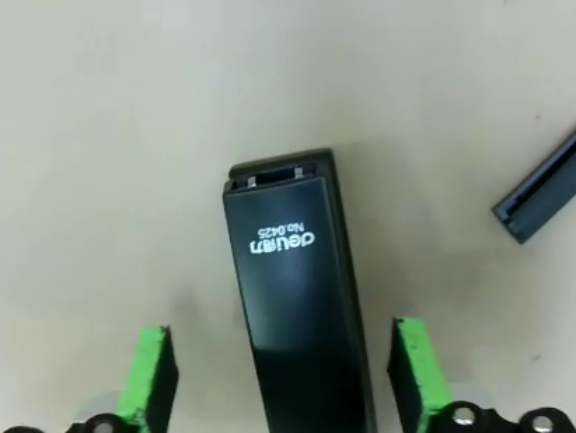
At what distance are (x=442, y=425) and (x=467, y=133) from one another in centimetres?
9.2

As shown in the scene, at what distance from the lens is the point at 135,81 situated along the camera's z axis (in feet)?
0.51

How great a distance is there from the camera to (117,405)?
11.2 centimetres

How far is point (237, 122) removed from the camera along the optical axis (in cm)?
15.6

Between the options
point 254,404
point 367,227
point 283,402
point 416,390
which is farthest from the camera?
point 254,404

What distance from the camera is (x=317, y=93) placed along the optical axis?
15.2 centimetres

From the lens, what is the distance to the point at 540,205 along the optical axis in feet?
0.48

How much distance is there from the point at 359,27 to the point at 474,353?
120mm

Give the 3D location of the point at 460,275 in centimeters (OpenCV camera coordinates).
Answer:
(5.9, 2.0, 16.6)

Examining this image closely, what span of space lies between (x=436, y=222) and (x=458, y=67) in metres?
0.05

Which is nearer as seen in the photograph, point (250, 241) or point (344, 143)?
point (250, 241)

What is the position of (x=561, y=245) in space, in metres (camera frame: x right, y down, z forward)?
(0.096, 0.010, 0.162)

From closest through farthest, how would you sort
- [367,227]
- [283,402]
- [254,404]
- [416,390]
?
1. [416,390]
2. [283,402]
3. [367,227]
4. [254,404]

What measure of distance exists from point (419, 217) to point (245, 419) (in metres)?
0.10

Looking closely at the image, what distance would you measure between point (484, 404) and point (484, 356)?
7.5 centimetres

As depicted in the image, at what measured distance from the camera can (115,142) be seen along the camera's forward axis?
16.0 centimetres

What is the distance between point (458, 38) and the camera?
14.5 cm

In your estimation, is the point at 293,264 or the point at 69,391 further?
the point at 69,391

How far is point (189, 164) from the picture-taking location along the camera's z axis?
0.528 feet

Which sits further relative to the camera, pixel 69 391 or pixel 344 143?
pixel 69 391

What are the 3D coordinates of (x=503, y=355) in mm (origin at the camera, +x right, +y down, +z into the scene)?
(81, 51, 175)

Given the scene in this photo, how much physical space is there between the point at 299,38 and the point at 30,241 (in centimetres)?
12.0

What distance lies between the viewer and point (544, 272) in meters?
0.17
